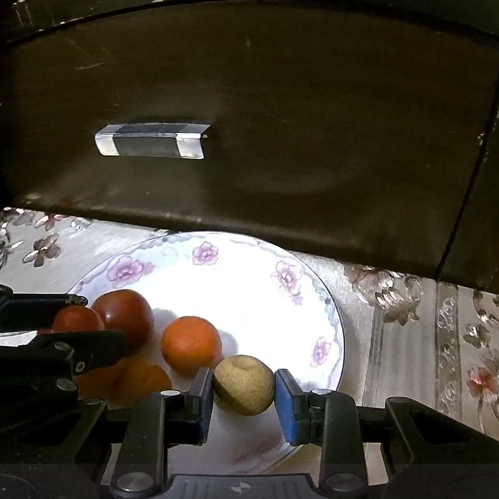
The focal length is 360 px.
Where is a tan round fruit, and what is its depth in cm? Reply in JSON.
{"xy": [245, 385], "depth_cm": 13.2}
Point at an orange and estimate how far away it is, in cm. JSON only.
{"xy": [191, 342], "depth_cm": 19.6}
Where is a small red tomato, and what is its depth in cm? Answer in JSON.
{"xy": [76, 320], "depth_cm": 16.0}
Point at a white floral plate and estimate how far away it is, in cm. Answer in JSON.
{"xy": [241, 270], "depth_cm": 25.1}
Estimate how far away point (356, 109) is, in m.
0.19
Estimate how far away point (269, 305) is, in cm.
23.6
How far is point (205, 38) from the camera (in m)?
0.18
